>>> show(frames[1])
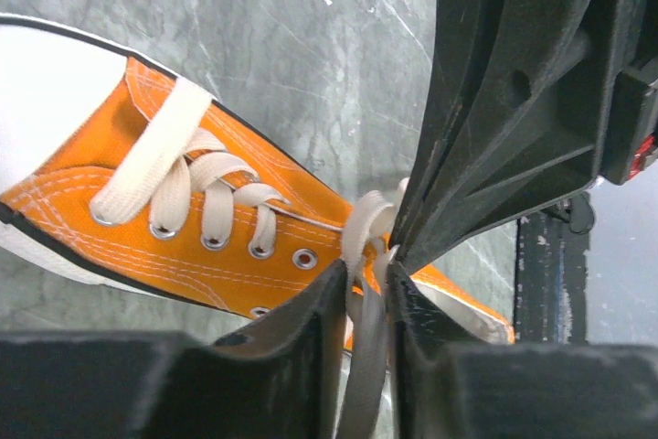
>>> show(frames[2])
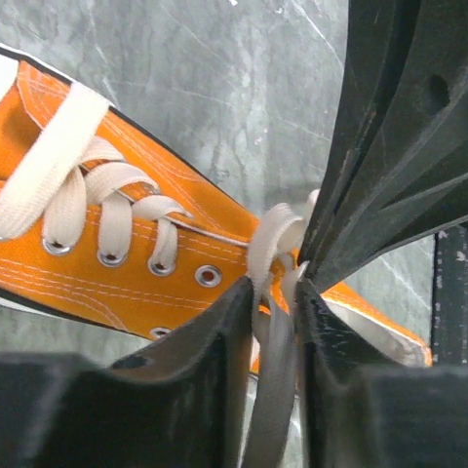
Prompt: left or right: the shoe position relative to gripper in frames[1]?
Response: left

